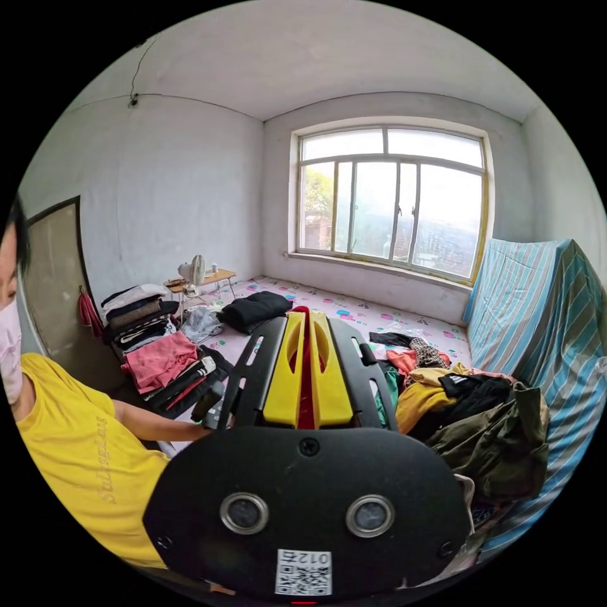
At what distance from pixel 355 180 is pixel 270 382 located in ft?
10.961

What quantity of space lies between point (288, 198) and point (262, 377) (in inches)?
140.48

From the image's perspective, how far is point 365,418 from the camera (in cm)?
5.7

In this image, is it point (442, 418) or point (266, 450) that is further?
point (442, 418)

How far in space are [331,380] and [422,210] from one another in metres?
3.114

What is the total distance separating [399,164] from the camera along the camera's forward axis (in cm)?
195.6

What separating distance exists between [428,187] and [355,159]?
1275 millimetres

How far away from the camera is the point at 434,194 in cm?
190.6

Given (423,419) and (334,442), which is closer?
(334,442)

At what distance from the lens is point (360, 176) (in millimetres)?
2387

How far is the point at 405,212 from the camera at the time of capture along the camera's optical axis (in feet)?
7.421

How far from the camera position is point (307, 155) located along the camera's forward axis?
2664mm

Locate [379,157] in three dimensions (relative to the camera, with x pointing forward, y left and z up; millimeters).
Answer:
(2068, -1190, 2432)

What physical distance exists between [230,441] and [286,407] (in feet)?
0.080

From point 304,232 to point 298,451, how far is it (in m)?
3.659

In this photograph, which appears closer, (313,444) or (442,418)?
(313,444)

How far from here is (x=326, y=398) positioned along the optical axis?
6.5cm

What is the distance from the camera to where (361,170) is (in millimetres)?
2328

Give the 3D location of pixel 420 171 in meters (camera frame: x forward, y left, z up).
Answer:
(1.855, -1.752, 2.081)

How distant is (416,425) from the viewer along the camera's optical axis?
0.740m

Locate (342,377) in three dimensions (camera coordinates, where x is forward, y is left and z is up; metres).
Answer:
(0.073, -0.016, -0.030)

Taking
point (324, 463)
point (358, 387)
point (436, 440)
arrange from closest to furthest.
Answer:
point (324, 463)
point (358, 387)
point (436, 440)

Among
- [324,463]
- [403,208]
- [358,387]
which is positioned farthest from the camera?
[403,208]
